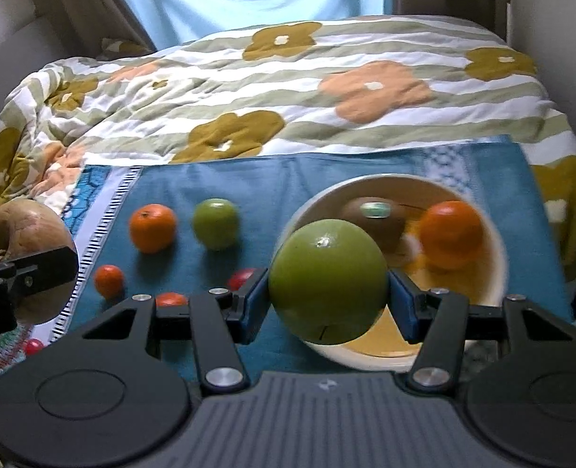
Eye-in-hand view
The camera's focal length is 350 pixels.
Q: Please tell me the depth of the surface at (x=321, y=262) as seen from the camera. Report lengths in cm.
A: 11.7
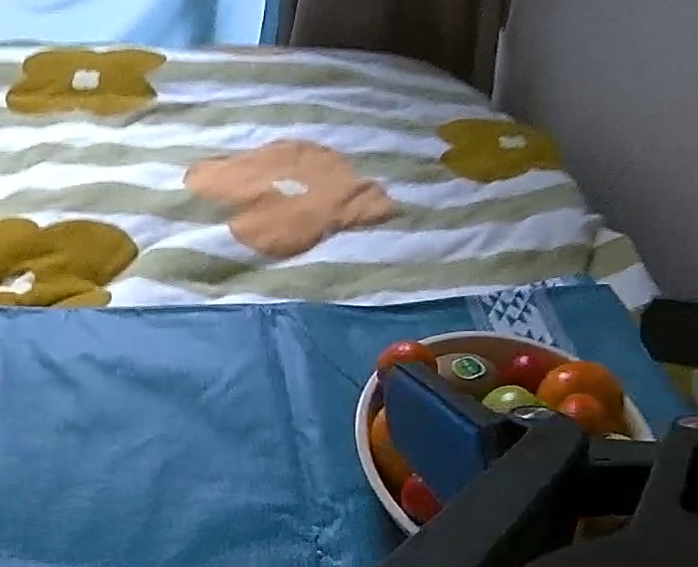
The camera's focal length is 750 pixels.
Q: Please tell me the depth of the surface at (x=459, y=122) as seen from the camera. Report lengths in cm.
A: 130.8
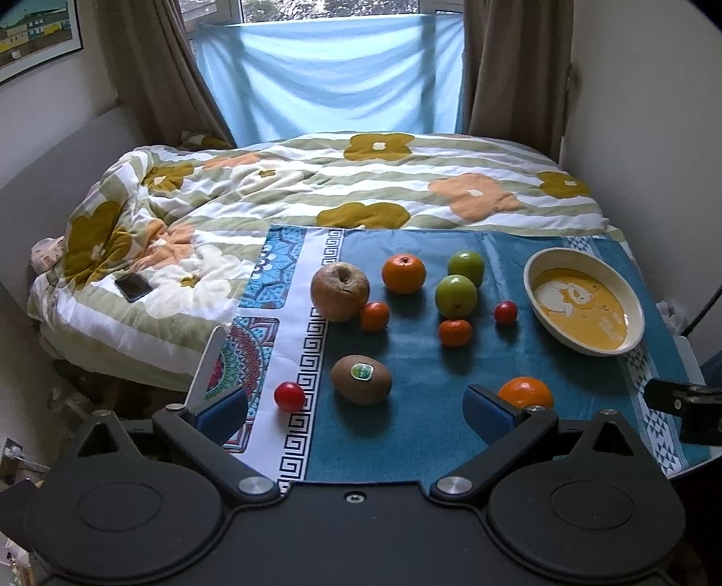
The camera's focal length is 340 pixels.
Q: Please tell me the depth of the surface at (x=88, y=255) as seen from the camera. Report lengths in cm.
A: 77.2
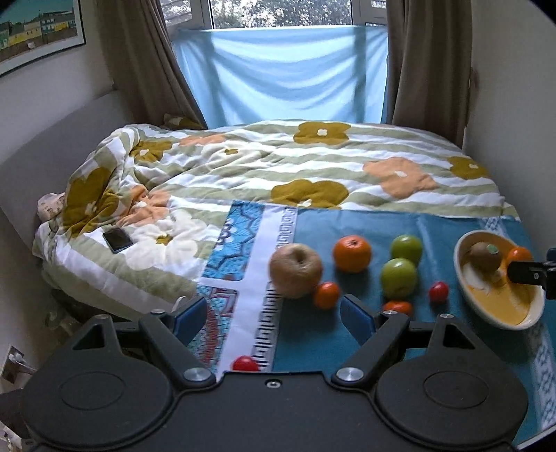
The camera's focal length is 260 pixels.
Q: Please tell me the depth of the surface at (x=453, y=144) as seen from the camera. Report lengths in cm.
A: 109.6
